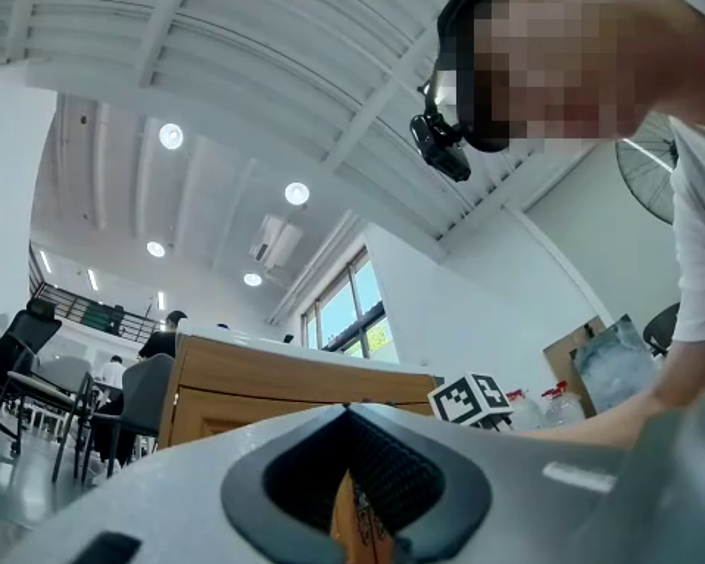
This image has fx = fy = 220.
[INFO] distant one of the cabinet seen at x=274, y=390, the spot at pixel x=134, y=289: the spot at pixel x=134, y=289
[INFO] the spot at pixel x=328, y=337 compared to the spot at pixel x=415, y=337, nearer: the spot at pixel x=415, y=337
[INFO] depth margin the spot at pixel x=209, y=177 over the spot at pixel x=184, y=142: 81 centimeters
[INFO] the spot at pixel x=490, y=254 z distance from camera: 254 centimeters
[INFO] camera range to the spot at pixel x=361, y=224: 523 centimeters
[INFO] point-to-point distance the cabinet seen at x=274, y=390–the spot at pixel x=209, y=177: 643 centimeters
[INFO] the spot at pixel x=415, y=337 / the spot at pixel x=134, y=289 distance: 765 centimeters
